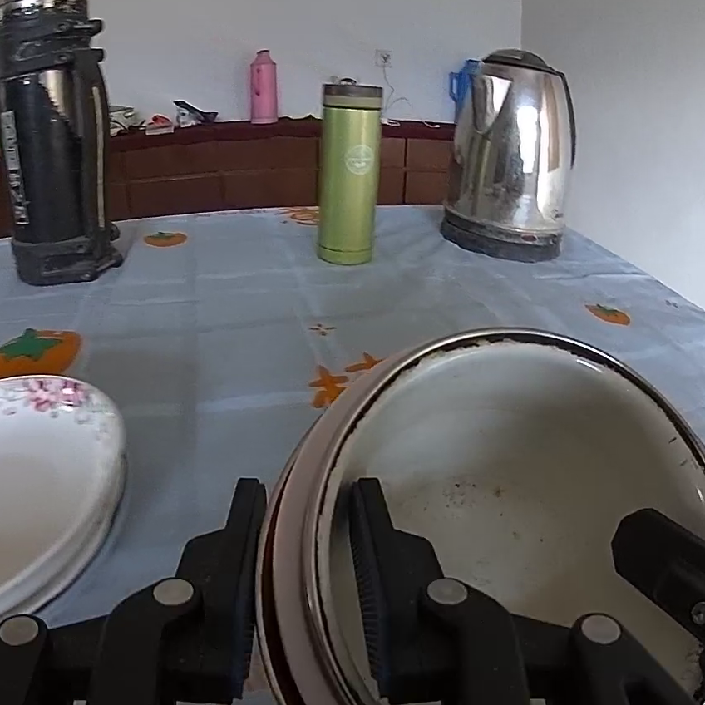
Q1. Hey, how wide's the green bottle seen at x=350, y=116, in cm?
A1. 5.8

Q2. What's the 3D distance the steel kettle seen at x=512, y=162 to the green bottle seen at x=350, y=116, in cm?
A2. 20.7

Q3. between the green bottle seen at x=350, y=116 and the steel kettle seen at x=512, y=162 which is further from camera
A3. steel kettle

